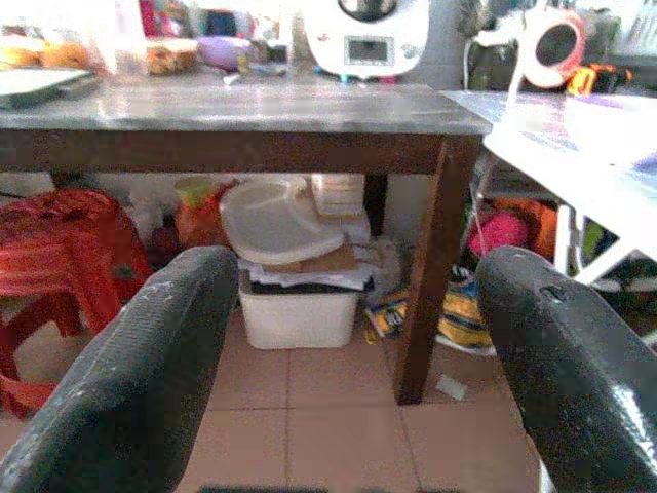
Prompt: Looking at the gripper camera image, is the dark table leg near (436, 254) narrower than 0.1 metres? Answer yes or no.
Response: yes

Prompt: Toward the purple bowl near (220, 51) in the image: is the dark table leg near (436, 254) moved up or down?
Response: up

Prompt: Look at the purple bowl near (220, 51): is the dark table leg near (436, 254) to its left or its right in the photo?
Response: right

